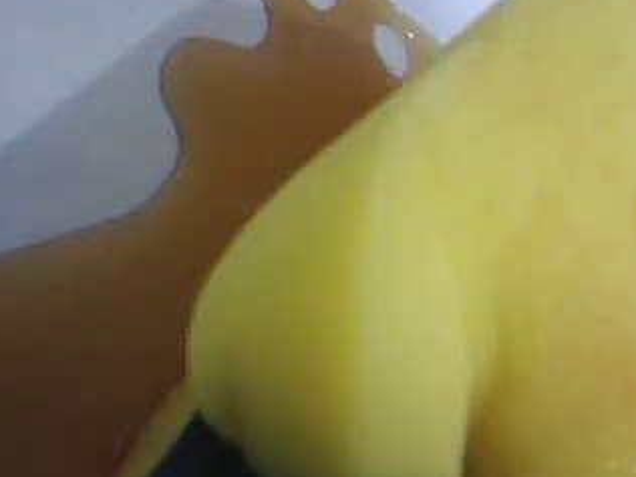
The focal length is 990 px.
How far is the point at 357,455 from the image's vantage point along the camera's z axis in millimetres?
95

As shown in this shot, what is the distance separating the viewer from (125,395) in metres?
0.14

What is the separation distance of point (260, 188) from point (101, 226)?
1.18 inches

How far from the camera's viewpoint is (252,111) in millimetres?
164

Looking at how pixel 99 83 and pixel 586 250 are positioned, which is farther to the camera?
pixel 99 83

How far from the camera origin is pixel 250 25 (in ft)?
0.54

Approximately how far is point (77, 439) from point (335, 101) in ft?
0.24

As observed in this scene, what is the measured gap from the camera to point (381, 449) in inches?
3.66

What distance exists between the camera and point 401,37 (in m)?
0.19

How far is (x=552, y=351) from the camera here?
0.11 meters

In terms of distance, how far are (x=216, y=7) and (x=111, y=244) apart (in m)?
0.04

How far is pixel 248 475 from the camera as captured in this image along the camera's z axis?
0.302 ft

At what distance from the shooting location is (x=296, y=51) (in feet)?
0.56

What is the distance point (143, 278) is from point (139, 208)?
1.1 cm

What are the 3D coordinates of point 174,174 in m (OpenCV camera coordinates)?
(-0.022, -0.010, 0.153)

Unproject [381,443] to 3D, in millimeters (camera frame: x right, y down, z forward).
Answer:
(6, 19, 92)

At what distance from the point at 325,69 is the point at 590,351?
0.272 feet

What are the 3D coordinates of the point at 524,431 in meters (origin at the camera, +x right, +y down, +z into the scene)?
(0.022, 0.021, 0.108)
